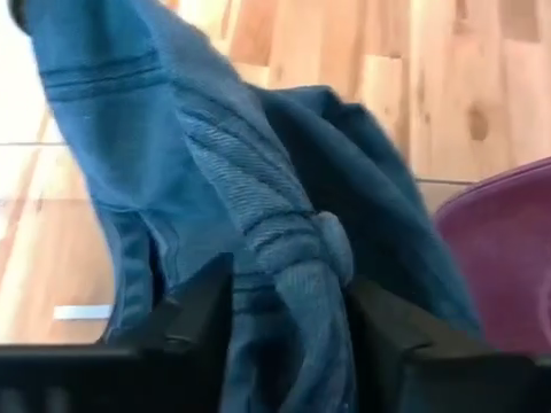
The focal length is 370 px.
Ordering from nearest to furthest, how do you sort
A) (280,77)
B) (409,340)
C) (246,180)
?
(409,340), (246,180), (280,77)

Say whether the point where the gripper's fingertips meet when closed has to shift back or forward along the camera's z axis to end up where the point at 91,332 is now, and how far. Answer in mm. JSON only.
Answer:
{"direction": "forward", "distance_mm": 154}

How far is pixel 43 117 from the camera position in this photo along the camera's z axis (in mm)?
299

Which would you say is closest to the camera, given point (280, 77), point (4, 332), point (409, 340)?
point (409, 340)

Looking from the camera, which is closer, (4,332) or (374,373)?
(374,373)

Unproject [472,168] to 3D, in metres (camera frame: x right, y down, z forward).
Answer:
(0.174, -0.034, 0.341)

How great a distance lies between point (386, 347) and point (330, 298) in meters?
0.022

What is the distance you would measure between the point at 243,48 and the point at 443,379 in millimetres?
338

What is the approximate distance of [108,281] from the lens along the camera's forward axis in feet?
0.896

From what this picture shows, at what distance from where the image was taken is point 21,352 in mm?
32

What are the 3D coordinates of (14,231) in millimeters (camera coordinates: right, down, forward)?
(-203, 19, 273)

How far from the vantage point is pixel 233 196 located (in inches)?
3.61

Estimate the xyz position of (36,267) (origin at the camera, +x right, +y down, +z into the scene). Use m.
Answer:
(-0.182, 0.047, 0.269)

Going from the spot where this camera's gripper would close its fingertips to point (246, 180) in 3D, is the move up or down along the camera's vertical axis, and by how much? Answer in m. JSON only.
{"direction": "up", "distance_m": 0.026}

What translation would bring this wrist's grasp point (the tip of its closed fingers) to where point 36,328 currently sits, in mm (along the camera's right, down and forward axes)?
(-178, 70, 148)

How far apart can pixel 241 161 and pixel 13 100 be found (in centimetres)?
30.8

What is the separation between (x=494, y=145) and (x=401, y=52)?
0.397 feet

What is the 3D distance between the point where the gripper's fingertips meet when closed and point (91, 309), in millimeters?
218

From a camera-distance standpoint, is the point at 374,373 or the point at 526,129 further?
the point at 526,129

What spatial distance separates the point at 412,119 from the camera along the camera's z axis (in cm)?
34.5

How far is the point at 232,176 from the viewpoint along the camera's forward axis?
9.3 centimetres

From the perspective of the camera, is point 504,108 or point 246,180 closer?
point 246,180

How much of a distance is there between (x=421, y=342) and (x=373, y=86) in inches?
12.68

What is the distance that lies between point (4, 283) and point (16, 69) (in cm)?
18.5

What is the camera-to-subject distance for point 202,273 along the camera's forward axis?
0.287 ft

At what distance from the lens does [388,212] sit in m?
0.136

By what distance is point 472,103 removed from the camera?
0.357 metres
